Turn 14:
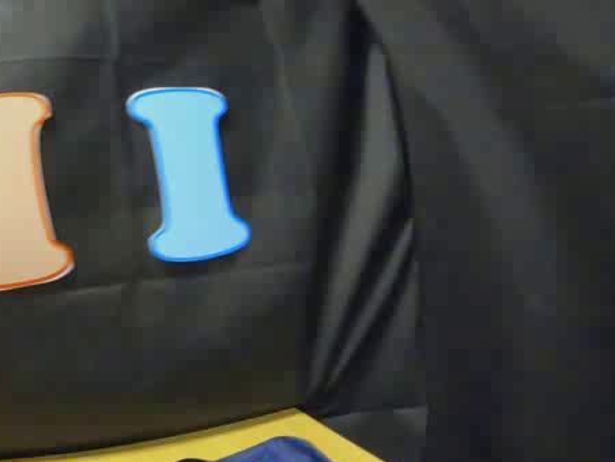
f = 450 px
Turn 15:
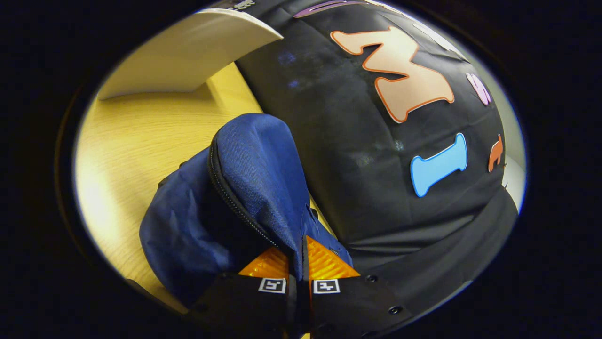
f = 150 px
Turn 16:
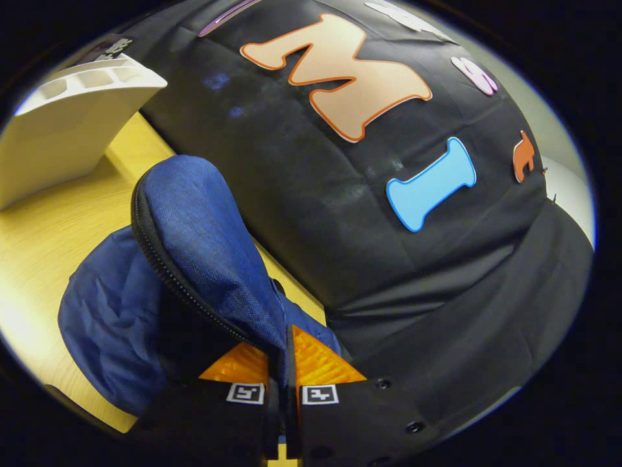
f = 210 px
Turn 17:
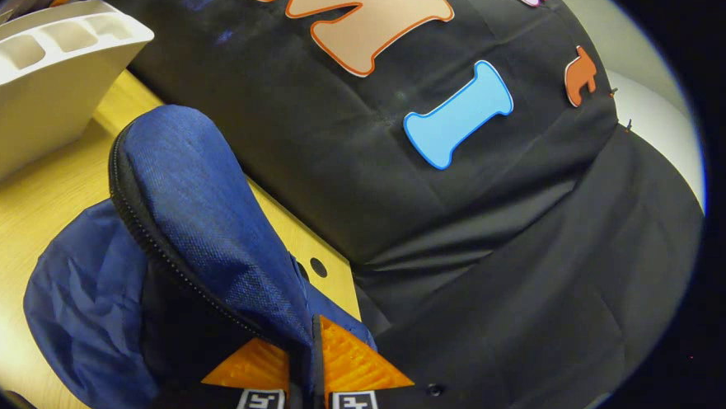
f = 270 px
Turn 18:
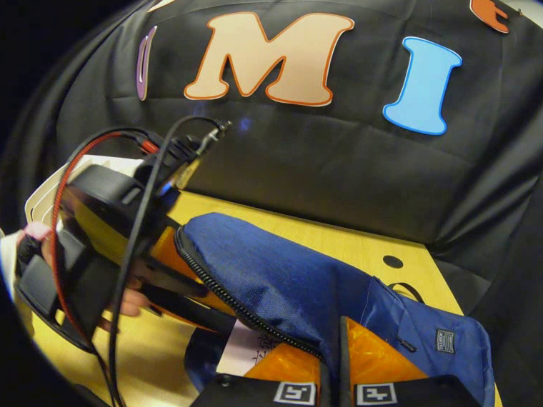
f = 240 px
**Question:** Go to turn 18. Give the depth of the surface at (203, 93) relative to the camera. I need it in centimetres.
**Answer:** Roughly 53.6 centimetres

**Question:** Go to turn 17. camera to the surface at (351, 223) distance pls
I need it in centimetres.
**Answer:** Roughly 64.9 centimetres

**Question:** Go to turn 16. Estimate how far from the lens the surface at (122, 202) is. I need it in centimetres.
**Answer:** Roughly 20.6 centimetres

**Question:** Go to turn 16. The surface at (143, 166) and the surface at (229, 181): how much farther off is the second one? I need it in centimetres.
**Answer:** Roughly 16.4 centimetres

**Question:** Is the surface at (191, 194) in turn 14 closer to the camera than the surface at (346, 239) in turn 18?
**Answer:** No

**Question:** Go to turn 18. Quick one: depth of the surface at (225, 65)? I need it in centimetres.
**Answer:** Roughly 47.8 centimetres

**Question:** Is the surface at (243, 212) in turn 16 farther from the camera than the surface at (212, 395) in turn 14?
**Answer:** No

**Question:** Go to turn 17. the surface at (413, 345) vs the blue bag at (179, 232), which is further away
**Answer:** The surface at (413, 345)

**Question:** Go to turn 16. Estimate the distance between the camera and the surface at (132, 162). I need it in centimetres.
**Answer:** Roughly 26.1 centimetres

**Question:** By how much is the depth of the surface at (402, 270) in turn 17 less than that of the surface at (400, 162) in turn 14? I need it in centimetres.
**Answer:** 19.0 centimetres

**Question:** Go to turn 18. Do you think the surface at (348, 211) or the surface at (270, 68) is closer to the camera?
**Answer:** The surface at (270, 68)

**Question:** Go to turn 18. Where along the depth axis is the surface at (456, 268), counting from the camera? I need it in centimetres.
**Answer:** Roughly 53.7 centimetres

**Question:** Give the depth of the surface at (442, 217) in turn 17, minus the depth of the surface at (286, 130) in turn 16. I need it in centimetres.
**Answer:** 28.0 centimetres

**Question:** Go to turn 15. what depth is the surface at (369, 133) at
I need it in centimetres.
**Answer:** Roughly 38.3 centimetres

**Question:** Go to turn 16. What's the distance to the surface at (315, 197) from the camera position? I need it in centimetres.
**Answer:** Roughly 46.7 centimetres

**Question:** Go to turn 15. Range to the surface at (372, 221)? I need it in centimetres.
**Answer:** Roughly 47.9 centimetres

